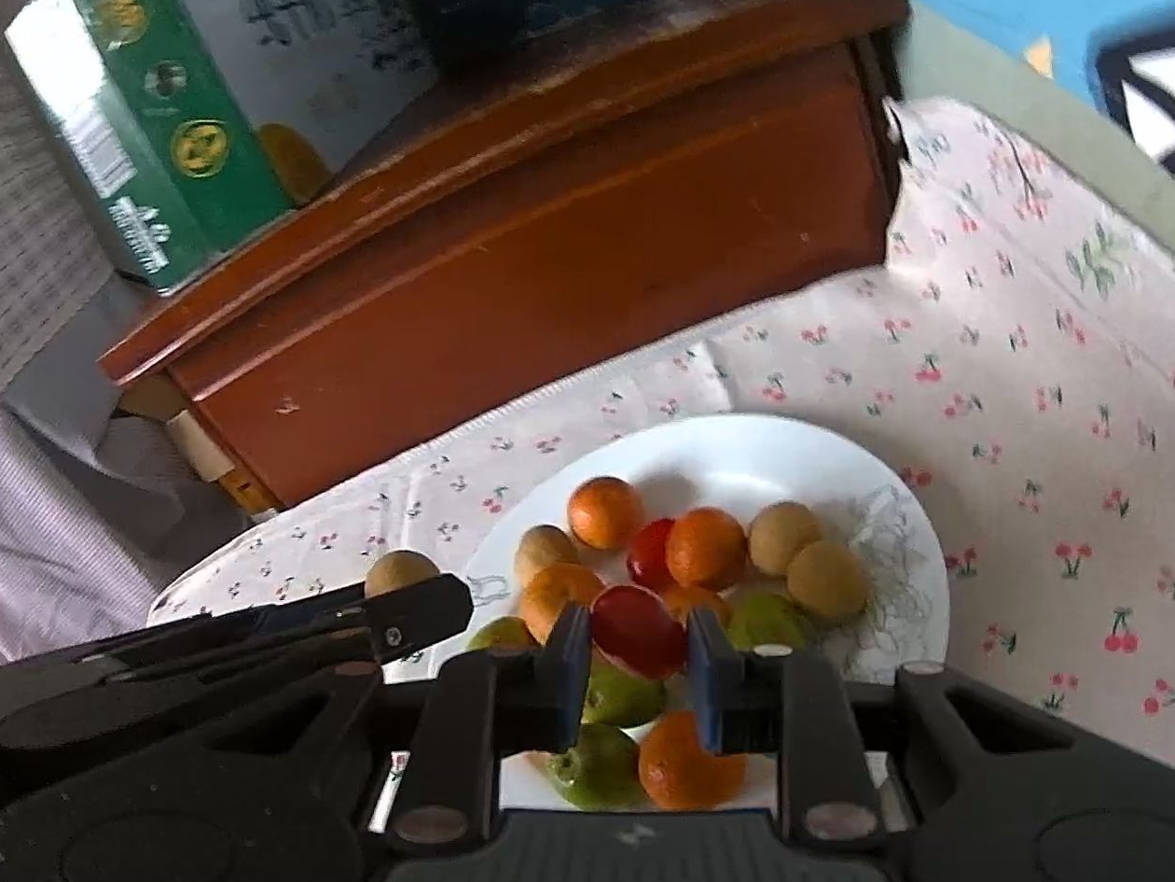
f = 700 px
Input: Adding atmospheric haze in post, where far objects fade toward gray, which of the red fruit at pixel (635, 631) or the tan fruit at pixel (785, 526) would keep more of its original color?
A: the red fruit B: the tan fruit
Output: A
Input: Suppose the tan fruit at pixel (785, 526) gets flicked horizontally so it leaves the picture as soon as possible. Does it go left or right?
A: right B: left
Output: A
